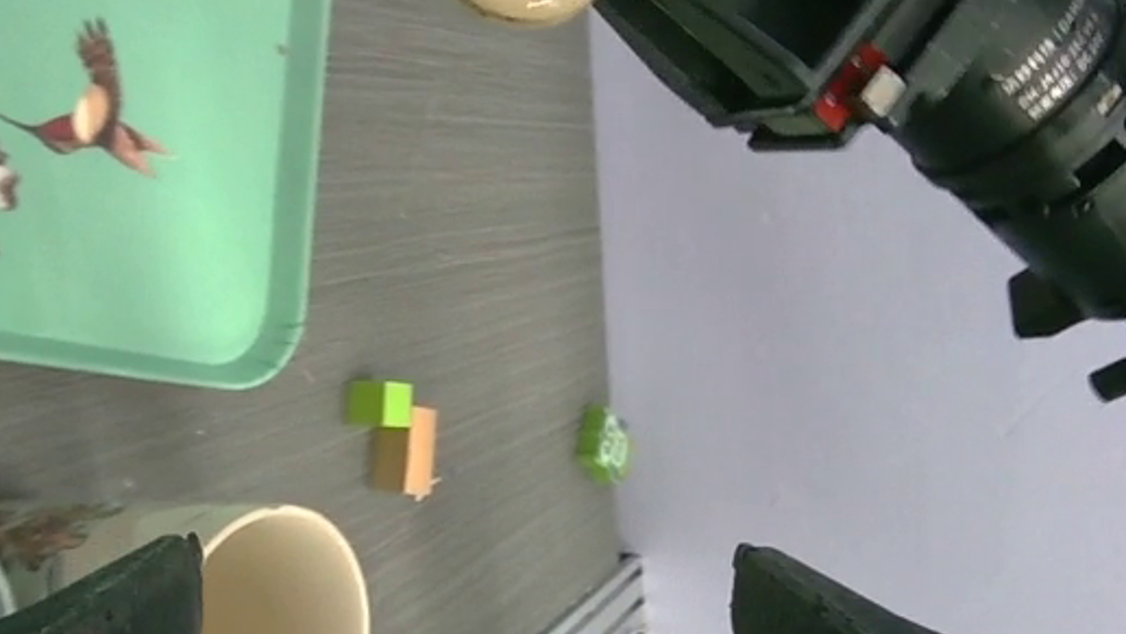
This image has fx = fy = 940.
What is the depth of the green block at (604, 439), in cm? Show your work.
Real size ≈ 6.3 cm
Edges: (604, 408), (604, 482)
Apparent size = 482 - 408 = 74 px
Distance from the camera = focal length × real size / apparent size = 940 × 6.3 / 74 = 80.0 cm
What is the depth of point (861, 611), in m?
0.106
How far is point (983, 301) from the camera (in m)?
0.680
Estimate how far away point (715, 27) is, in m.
0.207
